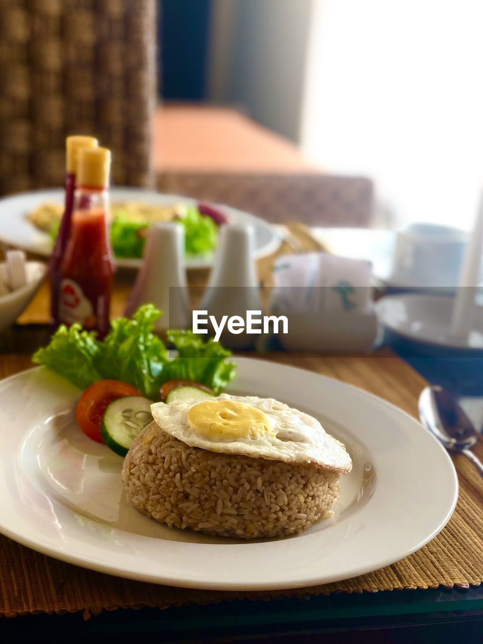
What's the distance to the white salt shaker @ (233, 282) from the camera position? Use cm. Number only.

85.3

Does the white ceramic cup @ (427, 255) have a width larger than 10 centimetres?

No

distance the fried egg @ (251, 430) and the tomato slice @ (100, 404)
Use cm. Number only.

13.5

Does the white salt shaker @ (233, 282) surpass 6 centimetres in width?

No

Of the two, the fried egg @ (251, 430) and the ketchup bottle @ (88, 248), which is closest to the camera?

fried egg

